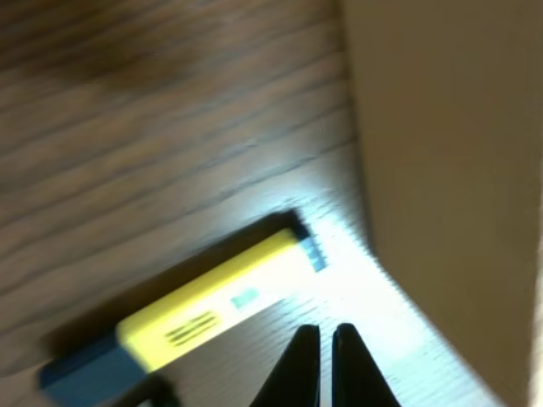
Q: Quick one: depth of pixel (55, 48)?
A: Somewhere near 14.1 centimetres.
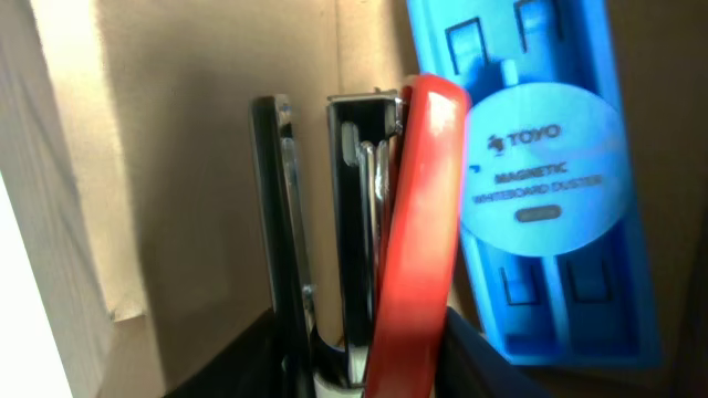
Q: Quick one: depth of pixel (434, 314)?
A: Somewhere near 7.9 centimetres.
